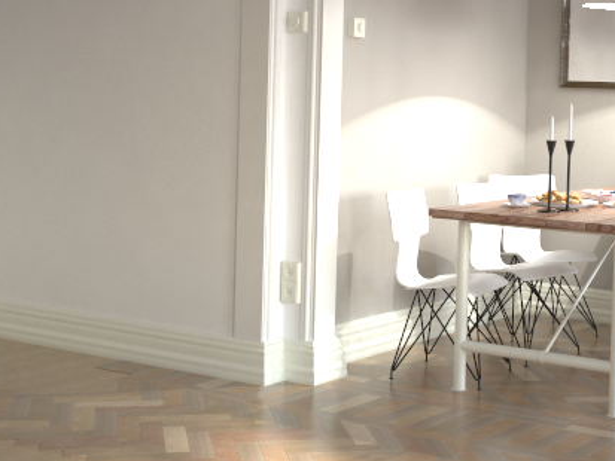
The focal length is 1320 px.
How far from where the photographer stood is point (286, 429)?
4803 mm

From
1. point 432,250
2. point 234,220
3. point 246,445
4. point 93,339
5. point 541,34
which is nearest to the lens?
point 246,445

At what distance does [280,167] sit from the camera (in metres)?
5.47

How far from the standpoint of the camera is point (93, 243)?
6.03 m

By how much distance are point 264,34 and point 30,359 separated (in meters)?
1.78

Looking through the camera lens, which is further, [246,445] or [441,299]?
[441,299]

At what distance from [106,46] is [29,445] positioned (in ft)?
6.61

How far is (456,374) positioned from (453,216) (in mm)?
669

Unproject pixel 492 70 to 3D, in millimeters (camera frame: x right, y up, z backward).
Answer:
(966, 838, -6838)

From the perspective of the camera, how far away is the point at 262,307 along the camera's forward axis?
5.47 metres

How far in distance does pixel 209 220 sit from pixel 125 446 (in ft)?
4.32

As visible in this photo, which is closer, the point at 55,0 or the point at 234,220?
the point at 234,220

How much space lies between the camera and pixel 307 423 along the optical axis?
16.0 ft

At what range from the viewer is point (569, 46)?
6982 millimetres

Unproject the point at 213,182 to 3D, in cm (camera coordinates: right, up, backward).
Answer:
(-39, 20, -559)

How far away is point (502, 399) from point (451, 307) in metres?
1.40

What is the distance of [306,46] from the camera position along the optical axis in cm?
541

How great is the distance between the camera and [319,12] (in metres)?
5.36

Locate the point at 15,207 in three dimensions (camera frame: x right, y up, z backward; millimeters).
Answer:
(-1351, 114, -6321)

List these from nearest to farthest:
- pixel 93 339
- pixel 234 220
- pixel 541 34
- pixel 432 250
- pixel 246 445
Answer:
pixel 246 445, pixel 234 220, pixel 93 339, pixel 432 250, pixel 541 34

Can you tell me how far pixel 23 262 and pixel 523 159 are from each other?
2.71 metres

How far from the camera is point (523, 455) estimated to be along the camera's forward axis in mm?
4479
